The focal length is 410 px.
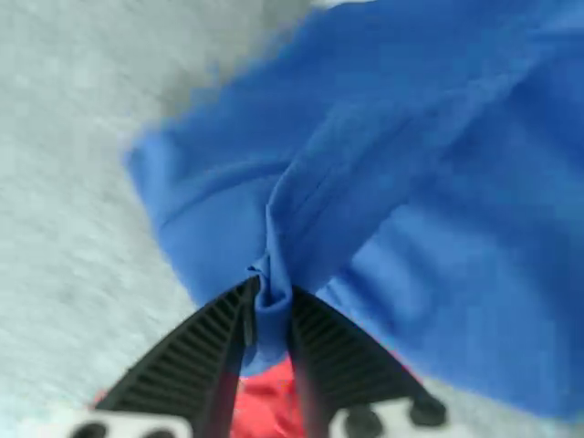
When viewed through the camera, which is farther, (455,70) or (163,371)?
(455,70)

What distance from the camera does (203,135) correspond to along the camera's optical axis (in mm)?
206

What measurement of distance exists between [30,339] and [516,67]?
32.9 centimetres

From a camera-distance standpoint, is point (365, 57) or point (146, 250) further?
point (146, 250)

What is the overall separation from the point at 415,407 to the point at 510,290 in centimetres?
14.0

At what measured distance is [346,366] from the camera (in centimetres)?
9.4

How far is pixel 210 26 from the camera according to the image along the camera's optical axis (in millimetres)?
214

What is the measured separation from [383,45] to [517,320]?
143 millimetres

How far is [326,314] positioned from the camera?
0.375 feet

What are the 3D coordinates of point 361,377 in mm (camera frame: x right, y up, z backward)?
(16, -34, -90)

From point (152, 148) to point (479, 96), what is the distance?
0.157 meters

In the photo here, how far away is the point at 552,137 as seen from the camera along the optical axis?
7.30 inches

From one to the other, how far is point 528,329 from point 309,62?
163 mm

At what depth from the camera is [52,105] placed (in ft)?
0.791

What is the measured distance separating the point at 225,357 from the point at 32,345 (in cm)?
25.2

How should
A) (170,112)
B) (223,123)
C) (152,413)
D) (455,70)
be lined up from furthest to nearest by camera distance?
(170,112), (223,123), (455,70), (152,413)

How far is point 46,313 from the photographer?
0.900ft

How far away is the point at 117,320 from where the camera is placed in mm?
265

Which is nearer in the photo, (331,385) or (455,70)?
(331,385)

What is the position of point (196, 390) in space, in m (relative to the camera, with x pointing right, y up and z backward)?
(-0.019, -0.035, -0.085)

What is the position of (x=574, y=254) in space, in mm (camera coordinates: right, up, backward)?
(131, -16, -190)

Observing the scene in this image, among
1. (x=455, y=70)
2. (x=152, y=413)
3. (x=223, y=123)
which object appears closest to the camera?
(x=152, y=413)

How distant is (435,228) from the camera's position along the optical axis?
0.194 meters
